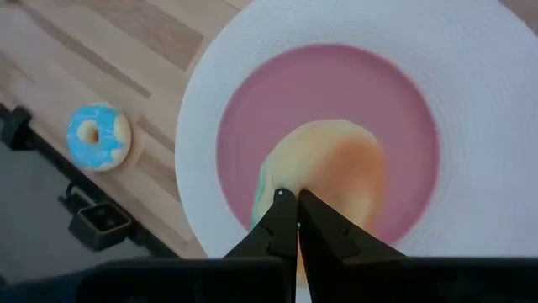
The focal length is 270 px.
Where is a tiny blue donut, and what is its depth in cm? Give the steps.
Pixel: (99, 127)
Endpoints: (94, 170), (103, 105)
Span in the image = √((103 - 94)² + (170 - 105)²) = 66 px
Physical span ≈ 7.8 cm
Depth = focal length × physical span / span in the image = 270 × 7.8 / 66 = 31.9 cm
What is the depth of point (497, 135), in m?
0.232
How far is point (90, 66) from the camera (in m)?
0.356
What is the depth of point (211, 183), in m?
0.308
